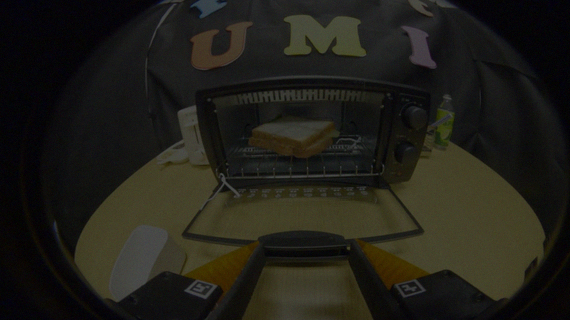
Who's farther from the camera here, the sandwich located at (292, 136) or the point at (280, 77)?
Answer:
the sandwich located at (292, 136)
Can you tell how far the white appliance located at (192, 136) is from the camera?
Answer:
approx. 34.8 cm
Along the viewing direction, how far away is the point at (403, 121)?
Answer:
approx. 19.5 cm
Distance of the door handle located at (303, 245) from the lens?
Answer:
approx. 13.6 cm
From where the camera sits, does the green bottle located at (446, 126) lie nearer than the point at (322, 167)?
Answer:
no
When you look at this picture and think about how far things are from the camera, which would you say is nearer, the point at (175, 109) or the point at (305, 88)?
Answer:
the point at (305, 88)
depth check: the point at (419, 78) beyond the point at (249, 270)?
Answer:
yes
